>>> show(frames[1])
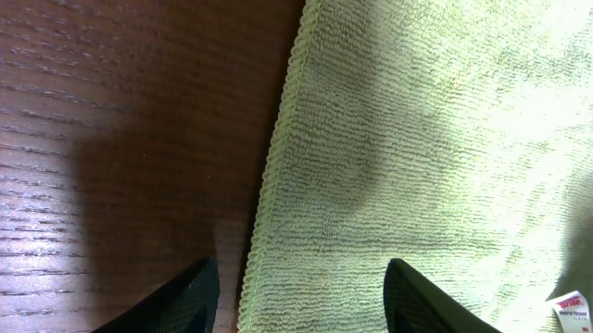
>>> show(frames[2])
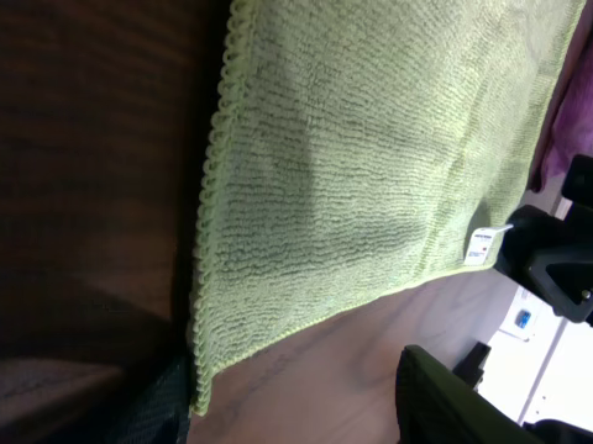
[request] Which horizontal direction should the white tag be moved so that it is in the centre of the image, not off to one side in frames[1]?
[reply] left
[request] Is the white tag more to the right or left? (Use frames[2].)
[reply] right
